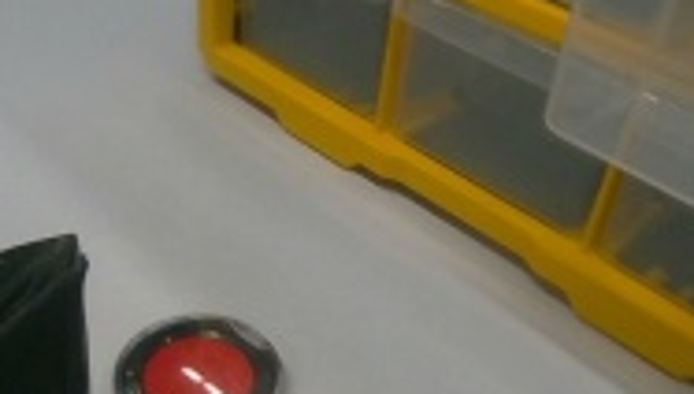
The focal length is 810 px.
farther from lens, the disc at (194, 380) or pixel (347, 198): pixel (347, 198)
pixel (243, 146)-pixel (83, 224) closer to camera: pixel (83, 224)
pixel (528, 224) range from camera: 363 millimetres
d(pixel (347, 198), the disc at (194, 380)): 144 millimetres
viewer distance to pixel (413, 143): 404 millimetres
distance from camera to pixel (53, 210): 375 millimetres
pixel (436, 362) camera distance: 323 millimetres
